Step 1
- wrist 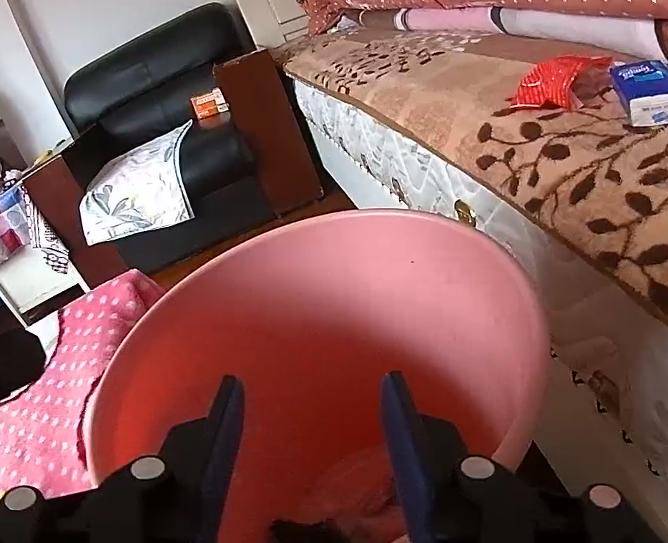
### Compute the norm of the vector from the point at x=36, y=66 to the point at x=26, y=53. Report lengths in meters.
0.09 meters

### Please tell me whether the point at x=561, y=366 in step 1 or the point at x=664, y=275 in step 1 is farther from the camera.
The point at x=561, y=366 in step 1

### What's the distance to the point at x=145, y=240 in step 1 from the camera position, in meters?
1.37 meters

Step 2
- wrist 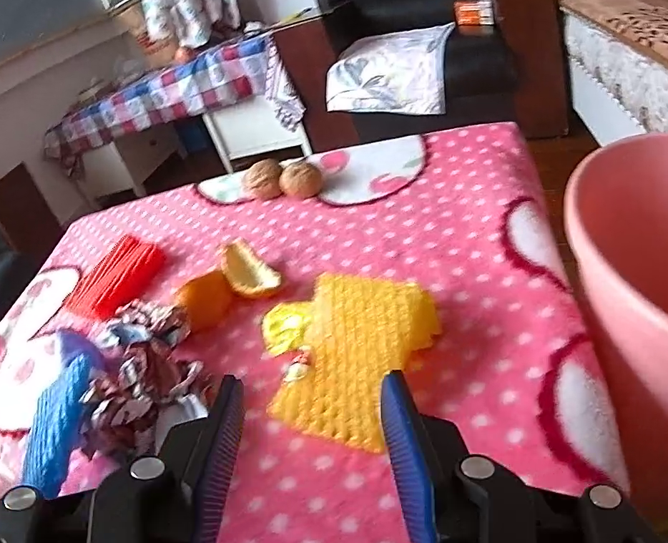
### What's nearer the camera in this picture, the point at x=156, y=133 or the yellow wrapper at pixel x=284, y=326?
The yellow wrapper at pixel x=284, y=326

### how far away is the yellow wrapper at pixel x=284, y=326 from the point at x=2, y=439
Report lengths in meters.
0.24 meters

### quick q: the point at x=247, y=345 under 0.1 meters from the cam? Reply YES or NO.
NO

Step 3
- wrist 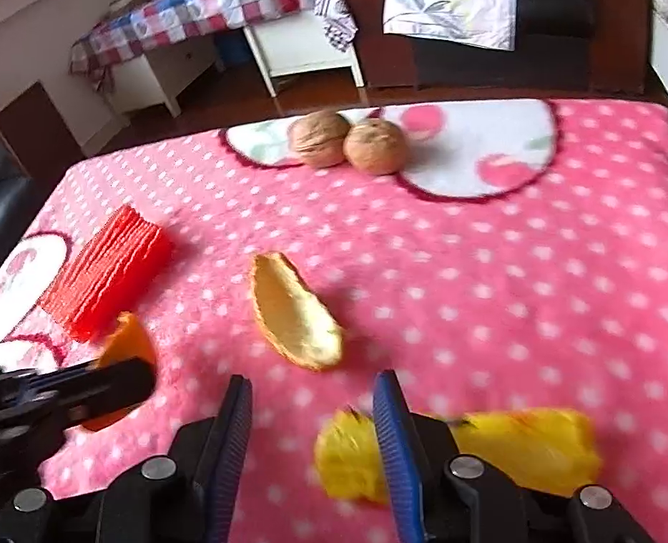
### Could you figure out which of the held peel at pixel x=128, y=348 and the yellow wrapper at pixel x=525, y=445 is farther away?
The held peel

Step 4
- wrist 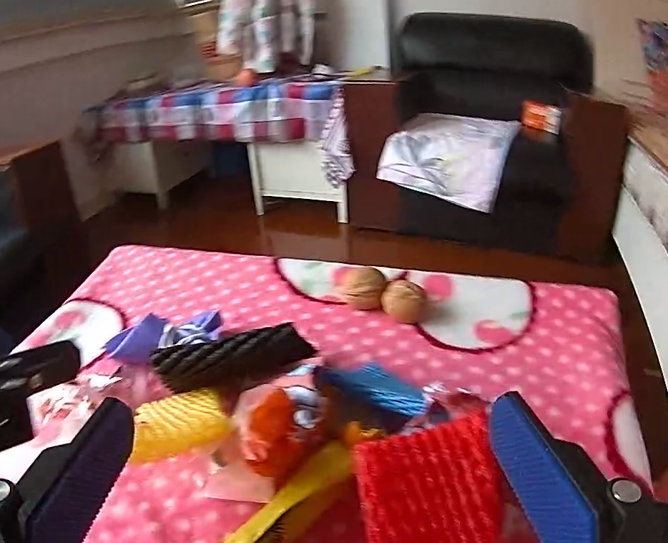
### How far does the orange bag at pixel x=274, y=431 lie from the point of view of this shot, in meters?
0.20 meters

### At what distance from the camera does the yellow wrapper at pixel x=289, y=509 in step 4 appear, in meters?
0.19 meters

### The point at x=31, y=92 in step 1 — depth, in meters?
1.52 meters

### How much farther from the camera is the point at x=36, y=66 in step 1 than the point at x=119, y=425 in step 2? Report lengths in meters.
1.29 meters

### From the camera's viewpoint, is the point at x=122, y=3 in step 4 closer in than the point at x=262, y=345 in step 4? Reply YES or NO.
NO

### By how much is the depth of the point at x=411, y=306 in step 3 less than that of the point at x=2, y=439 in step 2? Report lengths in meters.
0.05 meters

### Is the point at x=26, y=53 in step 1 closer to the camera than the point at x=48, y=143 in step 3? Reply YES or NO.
NO

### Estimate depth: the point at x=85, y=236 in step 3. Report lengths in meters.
0.31 meters

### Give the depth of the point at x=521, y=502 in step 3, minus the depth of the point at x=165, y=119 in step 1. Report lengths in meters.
-1.48 meters

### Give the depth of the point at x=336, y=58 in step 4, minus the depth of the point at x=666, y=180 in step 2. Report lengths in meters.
1.65 meters

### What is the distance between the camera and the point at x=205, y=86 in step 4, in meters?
1.71 meters

